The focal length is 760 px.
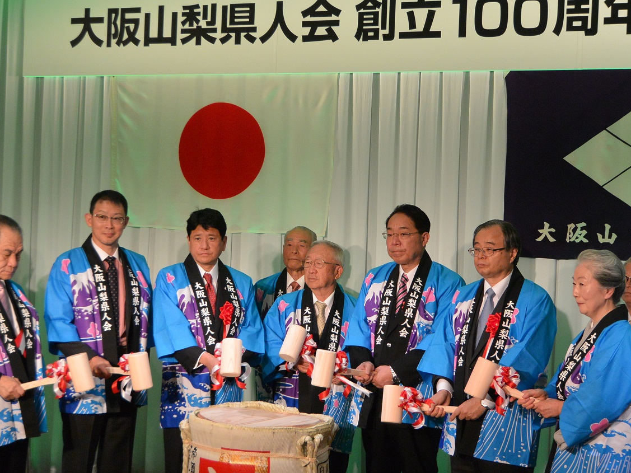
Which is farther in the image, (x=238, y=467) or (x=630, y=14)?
(x=630, y=14)

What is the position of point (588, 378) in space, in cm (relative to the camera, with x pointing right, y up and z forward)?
(86, -45, 242)

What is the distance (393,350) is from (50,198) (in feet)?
7.98

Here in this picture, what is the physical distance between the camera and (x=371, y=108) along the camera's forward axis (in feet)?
13.8

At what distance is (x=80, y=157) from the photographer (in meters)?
4.53

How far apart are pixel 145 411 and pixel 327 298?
1478 mm

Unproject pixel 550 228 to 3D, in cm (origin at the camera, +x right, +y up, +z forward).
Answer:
(120, 4, 392)

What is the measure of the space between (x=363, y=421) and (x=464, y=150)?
1.64 m

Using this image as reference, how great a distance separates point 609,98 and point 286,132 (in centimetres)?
169

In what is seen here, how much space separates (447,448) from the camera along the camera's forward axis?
115 inches

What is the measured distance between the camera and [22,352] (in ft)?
9.46

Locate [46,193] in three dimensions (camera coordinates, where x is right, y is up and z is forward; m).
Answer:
(-1.61, 0.26, 4.54)

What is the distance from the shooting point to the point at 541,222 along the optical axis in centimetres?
394

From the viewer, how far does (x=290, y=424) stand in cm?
262

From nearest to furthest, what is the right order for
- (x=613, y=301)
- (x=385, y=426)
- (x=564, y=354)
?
(x=613, y=301) → (x=385, y=426) → (x=564, y=354)

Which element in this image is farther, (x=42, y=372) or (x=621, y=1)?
(x=621, y=1)

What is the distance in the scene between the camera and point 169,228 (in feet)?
14.3

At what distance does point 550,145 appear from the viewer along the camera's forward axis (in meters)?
3.94

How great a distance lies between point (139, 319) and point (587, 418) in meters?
1.92

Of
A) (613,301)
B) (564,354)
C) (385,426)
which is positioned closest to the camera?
(613,301)

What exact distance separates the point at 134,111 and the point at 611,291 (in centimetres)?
293

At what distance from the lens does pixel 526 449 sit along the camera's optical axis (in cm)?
275
